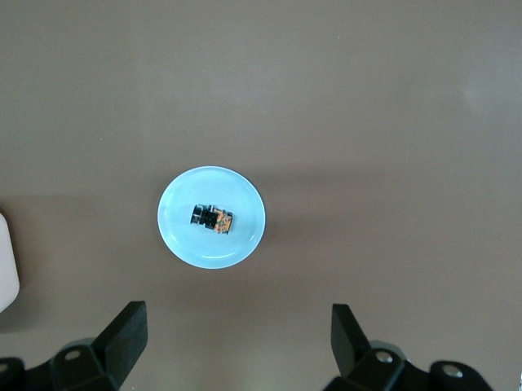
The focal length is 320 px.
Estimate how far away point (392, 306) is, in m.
0.62
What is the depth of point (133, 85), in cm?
51.0
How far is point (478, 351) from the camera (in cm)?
65.1
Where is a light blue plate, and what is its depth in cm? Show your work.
Position in the image: (218, 186)
Endpoints: (157, 217), (264, 217)
Apparent size = 264 − 157 = 107 px
True size ≈ 18.5 cm
Distance from the camera = focal length × true size ÷ apparent size = 320 × 18.5 ÷ 107 = 55.3 cm
